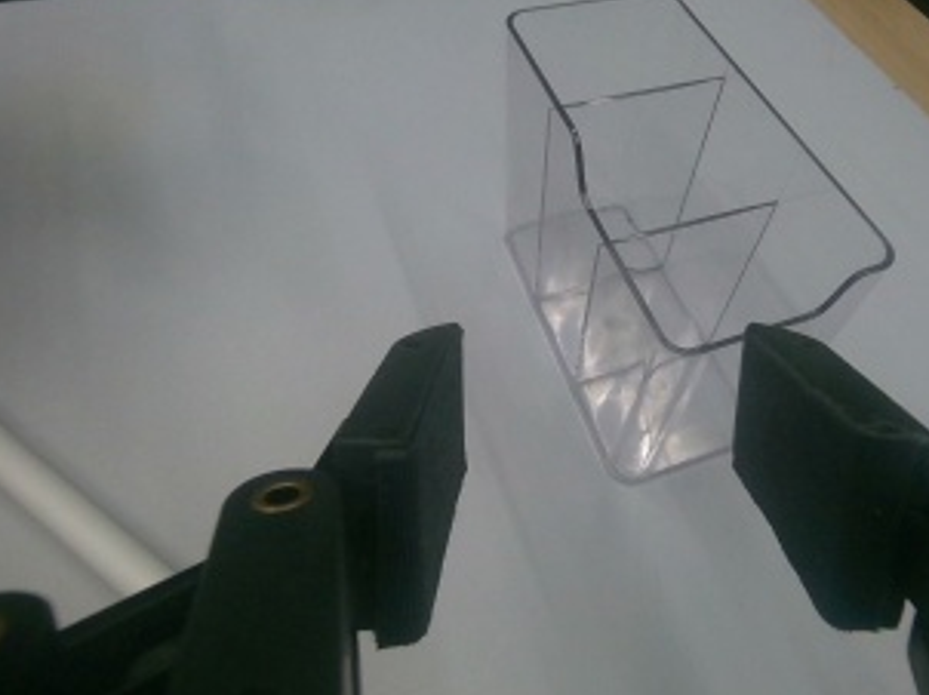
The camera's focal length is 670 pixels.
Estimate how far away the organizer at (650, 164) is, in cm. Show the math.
Real size ~ 11.2 cm
Edges: (535, 305), (769, 105)
Size in pixels = sqrt((769 - 535)**2 + (305 - 105)**2) = 308 px
Distance = focal length * real size / size in pixels = 670 * 11.2 / 308 = 24.4 cm
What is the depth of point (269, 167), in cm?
31.0
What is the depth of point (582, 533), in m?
0.22
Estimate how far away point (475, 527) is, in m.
0.22
